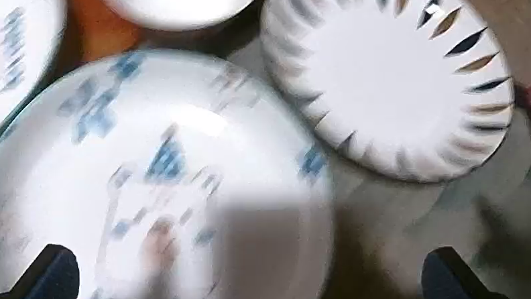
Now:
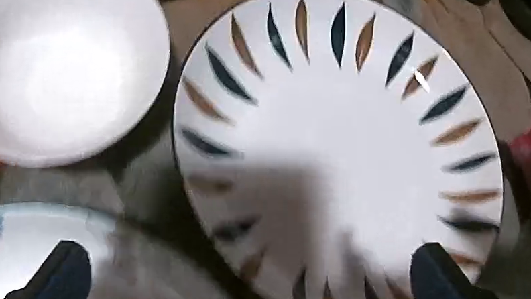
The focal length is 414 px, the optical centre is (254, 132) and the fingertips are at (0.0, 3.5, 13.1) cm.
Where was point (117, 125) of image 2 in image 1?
[226, 17]
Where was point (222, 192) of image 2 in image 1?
[294, 75]
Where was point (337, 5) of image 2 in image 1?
out of view
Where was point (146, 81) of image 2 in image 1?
out of view
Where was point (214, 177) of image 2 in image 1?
[289, 65]
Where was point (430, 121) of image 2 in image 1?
[453, 55]
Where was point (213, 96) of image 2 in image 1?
[288, 17]
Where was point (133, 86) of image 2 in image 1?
out of view
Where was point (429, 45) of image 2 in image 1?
[454, 1]
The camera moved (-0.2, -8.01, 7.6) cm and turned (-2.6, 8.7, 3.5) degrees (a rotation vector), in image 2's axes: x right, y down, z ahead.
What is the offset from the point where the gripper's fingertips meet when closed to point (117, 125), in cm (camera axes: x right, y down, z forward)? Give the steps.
In image 1: (226, 17)
Lens distortion: small
With the camera's turn undone = (226, 17) rotated by (2.6, -8.7, -3.5) degrees = (153, -3)
Shift in y = -3 - 125 = -128 px
Pixels from centre = -3 - 132 = -135 px
Depth = (focal length × move down - pixels from centre × move ahead) / shift = (414 × (-8.01) - (-135) × 7.6) / (-128) = (-3316.14 - (-1026)) / (-128) = -2290.14 / (-128) = 17.9 cm
Right of the camera ≈ -6.1 cm
Down from the camera ≈ -0.3 cm
From the fingertips = (right, down, depth) - fingertips = (-6.1, -0.3, 17.9) - (0.0, 3.5, 13.1) = (-6.1, -3.8, 4.8) cm
Would the fingertips close on that exact spot? no
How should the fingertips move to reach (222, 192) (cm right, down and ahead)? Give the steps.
In image 1: (294, 75)
Lens distortion: small
With the camera's turn undone = (294, 75) rotated by (2.6, -8.7, -3.5) degrees = (227, 55)
Shift in y = 55 - 192 = -137 px
Pixels from centre = 55 - 132 = -77 px
Depth = (focal length × move down - pixels from centre × move ahead) / shift = (414 × (-8.01) - (-77) × 7.6) / (-137) = (-3316.14 - (-585.2)) / (-137) = -2730.94 / (-137) = 19.9 cm
Right of the camera = (x - centre x) × depth / focal length = (222 - 254) × 19.9 / 414 = -1.5 cm
Down from the camera = (y - centre y) × depth / focal length = (192 - 132) × 19.9 / 414 = 2.9 cm
From the fingertips = (right, down, depth) - fingertips = (-1.5, 2.9, 19.9) - (0.0, 3.5, 13.1) = (-1.5, -0.6, 6.8) cm
Would the fingertips close on that exact spot? no
